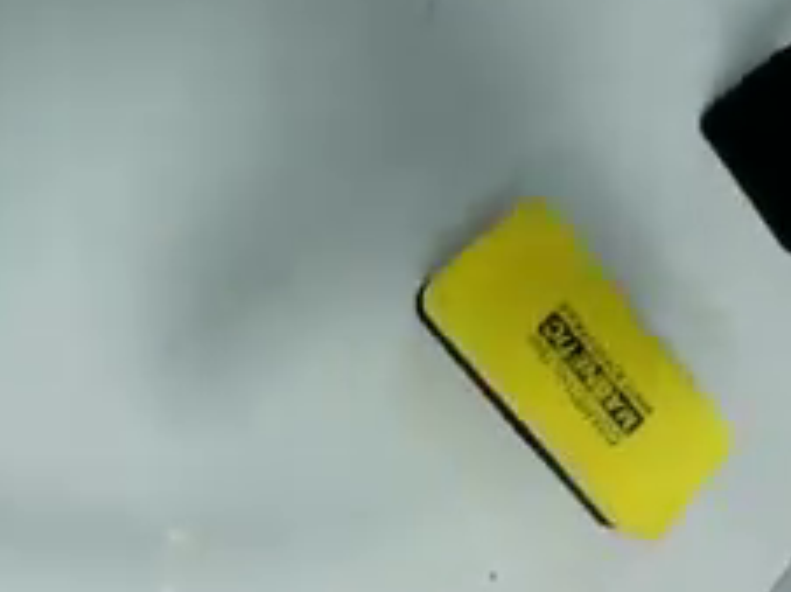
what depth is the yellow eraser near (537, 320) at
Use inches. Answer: Roughly 8.8 inches from the viewpoint.
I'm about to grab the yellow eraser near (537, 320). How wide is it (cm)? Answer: Roughly 5.1 centimeters.
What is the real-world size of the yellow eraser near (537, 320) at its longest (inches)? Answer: Approximately 4.3 inches.
